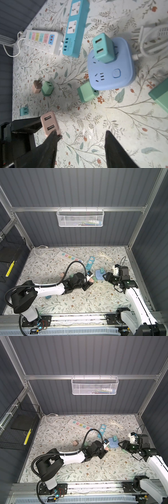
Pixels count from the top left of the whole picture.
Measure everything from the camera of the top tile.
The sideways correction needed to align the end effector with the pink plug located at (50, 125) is 5.4cm left.
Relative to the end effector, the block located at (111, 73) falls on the right.
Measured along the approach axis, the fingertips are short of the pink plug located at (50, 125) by 5.9cm.
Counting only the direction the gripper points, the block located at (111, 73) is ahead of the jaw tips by 12.0cm.
